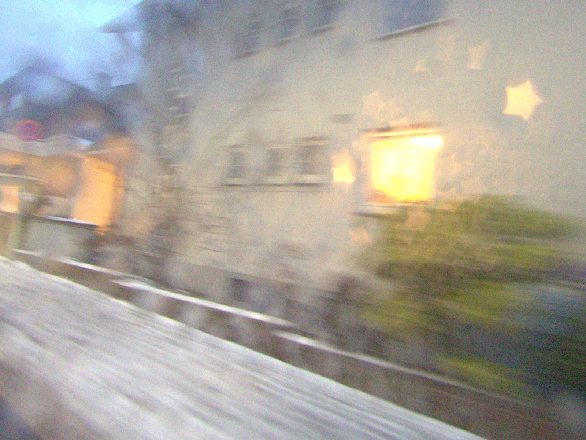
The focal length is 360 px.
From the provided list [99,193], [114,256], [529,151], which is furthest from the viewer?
[99,193]

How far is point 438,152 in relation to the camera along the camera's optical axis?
16.5 feet

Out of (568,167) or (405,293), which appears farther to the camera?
(568,167)

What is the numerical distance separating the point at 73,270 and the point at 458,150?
6.55 meters

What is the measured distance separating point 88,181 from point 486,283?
13199 mm

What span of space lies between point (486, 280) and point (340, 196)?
3062 mm

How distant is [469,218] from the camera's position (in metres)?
3.10

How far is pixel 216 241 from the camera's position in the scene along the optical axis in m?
7.88

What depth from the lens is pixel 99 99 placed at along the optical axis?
20.1 ft

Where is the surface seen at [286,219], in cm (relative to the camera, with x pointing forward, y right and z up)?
(670, -10, 0)

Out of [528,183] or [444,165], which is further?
[444,165]

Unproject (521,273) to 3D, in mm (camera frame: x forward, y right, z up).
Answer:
(2842, 1874, -420)

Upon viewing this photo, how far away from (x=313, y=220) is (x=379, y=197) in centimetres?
125

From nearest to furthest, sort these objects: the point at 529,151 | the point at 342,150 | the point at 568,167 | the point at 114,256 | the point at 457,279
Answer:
the point at 457,279 → the point at 568,167 → the point at 529,151 → the point at 342,150 → the point at 114,256

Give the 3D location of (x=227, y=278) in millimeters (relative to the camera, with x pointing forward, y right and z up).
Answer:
(7527, -1334, -1157)

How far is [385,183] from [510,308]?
3.29 m

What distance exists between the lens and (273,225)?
6.92 m

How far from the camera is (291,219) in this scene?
6640mm

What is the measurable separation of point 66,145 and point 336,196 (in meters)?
10.5

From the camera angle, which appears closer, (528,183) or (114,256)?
(528,183)

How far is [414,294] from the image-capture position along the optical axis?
11.1ft

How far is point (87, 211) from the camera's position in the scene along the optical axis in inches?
509

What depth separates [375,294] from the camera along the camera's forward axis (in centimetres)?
535
